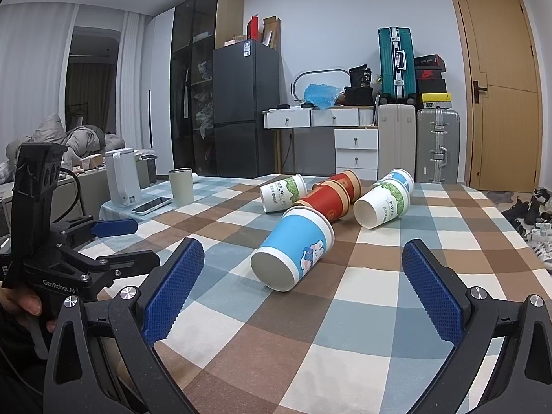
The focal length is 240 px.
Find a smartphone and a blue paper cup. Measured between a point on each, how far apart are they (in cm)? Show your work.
Smartphone: at (144, 209), depth: about 72.3 cm
Blue paper cup: at (303, 235), depth: about 25.0 cm
Difference across the image: about 57.0 cm
Depth difference = 72.3 - 25.0 = 47.3 cm
Straight-line distance = sqrt(difference across the image^2 + depth difference^2) = sqrt(57.0^2 + 47.3^2) = 74.1 cm
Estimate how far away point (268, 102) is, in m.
2.305
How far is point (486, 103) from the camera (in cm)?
175.9
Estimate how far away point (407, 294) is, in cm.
21.3
